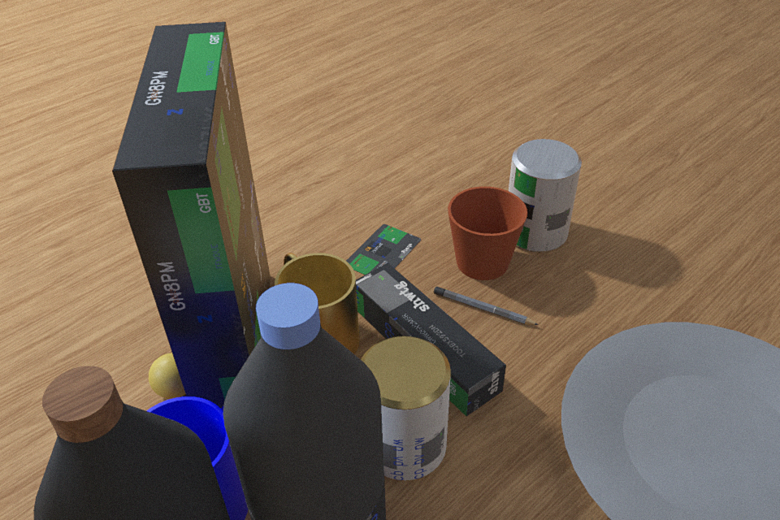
From the lens, the bottle near (305, 419) is about 0.375 m away.
The card near (383, 249) lies at roughly 0.856 m from the camera.
The spot at (545, 179) appears at a camera distance of 0.777 m.
The z-distance from the camera to the cup near (486, 218) is 0.837 m.
